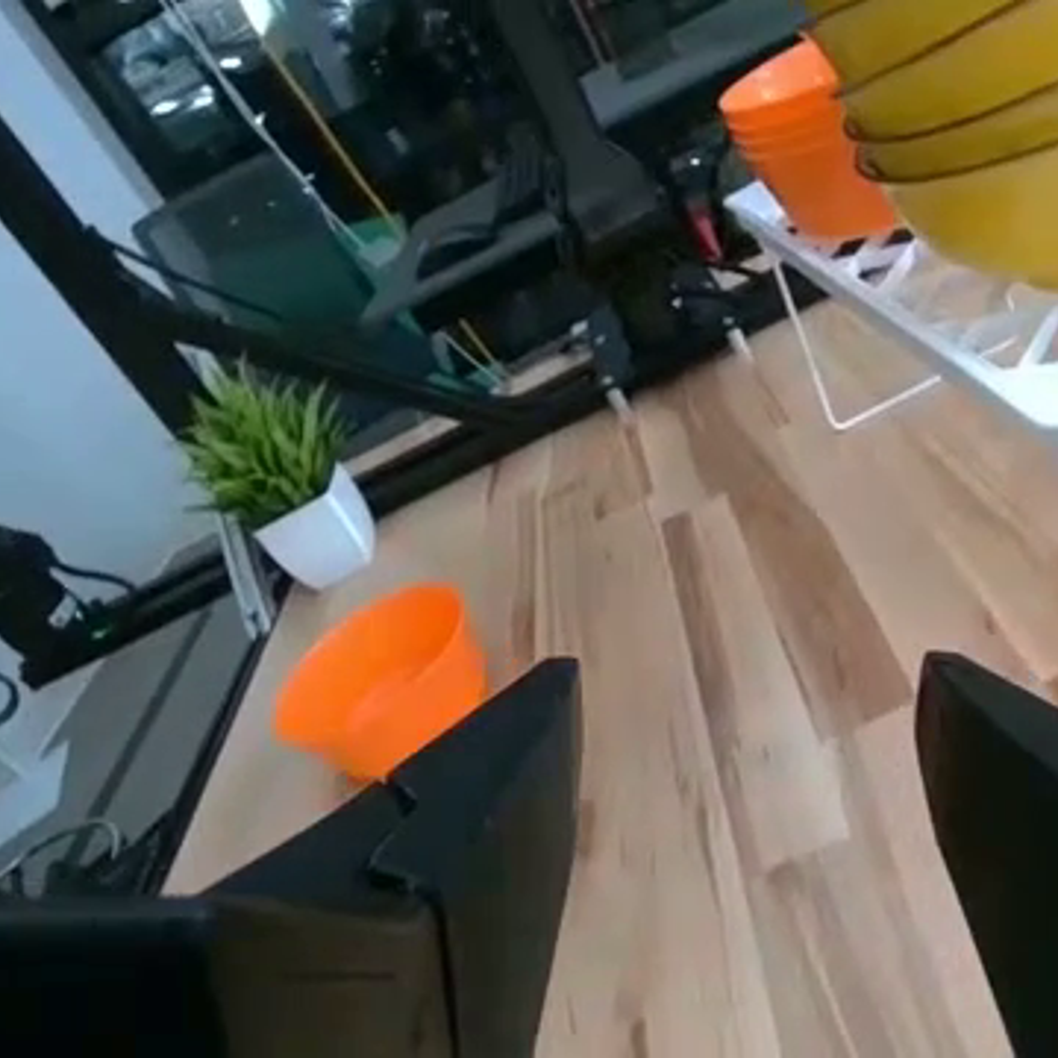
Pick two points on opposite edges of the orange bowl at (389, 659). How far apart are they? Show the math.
Real size ≈ 10.8 cm
Opposite edges: (301, 747), (465, 623)
Size in pixels = √((465 − 301)² + (747 − 623)²) = 206 px
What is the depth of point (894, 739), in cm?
37.2
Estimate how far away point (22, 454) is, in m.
2.815
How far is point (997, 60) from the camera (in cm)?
21.9
